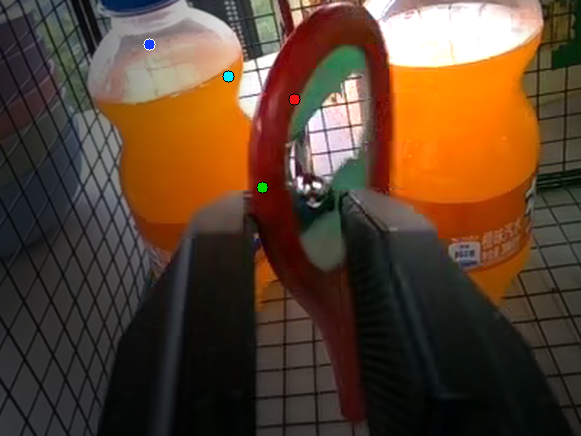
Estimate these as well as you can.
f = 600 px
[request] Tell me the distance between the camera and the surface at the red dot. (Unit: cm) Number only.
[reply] 9.2
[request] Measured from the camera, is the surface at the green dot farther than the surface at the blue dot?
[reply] No
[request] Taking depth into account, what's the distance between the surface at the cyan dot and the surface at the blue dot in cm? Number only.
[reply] 3.0
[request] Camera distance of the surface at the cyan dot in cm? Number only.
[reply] 21.3
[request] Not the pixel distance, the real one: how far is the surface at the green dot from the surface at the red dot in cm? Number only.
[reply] 1.4
